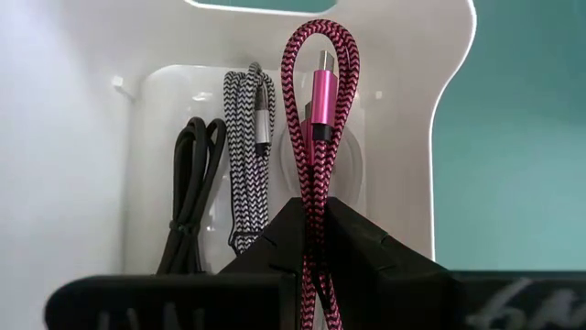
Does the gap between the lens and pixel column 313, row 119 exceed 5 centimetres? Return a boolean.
true
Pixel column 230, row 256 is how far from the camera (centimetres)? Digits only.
15.0
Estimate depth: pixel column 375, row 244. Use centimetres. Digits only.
7.1
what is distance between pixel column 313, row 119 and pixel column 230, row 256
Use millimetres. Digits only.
90
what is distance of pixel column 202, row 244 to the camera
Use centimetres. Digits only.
14.8
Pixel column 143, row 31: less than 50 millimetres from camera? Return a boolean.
false
